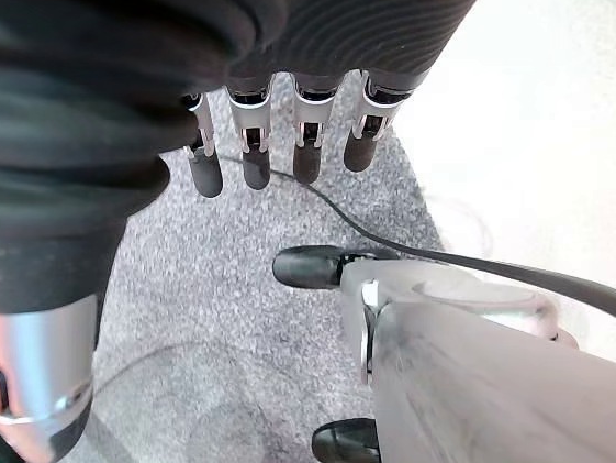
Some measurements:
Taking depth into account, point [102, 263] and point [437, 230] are 59 centimeters apart.
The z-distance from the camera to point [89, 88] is 4 centimeters.
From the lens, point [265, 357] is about 59 centimeters away.
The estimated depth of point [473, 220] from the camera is 60 centimeters.
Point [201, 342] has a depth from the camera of 59 centimeters.
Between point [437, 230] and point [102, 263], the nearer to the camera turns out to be point [102, 263].
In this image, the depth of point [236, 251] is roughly 59 centimeters.
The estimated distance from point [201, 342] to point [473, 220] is 51 centimeters.
